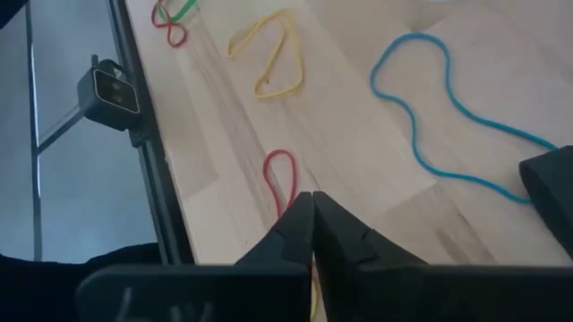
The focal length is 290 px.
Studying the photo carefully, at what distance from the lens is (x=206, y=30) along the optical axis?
30.4cm

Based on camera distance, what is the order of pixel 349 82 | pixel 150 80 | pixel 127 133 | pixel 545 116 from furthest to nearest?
pixel 150 80
pixel 127 133
pixel 349 82
pixel 545 116

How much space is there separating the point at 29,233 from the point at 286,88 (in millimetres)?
2372

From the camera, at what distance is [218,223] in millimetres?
233

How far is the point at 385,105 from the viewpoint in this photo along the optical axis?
7.95 inches

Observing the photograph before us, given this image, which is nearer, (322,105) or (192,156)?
(322,105)

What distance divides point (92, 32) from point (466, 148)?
274.1 cm

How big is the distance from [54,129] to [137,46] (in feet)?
7.376

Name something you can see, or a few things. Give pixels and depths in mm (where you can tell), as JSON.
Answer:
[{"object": "red rubber band", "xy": [279, 174]}, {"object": "black box", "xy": [112, 89], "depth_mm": 281}]

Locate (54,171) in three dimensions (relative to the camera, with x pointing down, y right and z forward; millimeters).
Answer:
(74, -1549, 1911)

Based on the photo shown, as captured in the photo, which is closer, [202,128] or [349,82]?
[349,82]

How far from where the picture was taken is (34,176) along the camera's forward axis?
2012 millimetres

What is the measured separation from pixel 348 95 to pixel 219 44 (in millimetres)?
151

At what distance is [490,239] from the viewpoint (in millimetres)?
157

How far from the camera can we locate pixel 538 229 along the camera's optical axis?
15.0 centimetres

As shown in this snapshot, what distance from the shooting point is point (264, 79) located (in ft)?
0.832

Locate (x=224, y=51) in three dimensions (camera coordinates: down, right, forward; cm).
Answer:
(-10.7, -6.2, 28.4)

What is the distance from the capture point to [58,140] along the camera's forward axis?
198.9cm
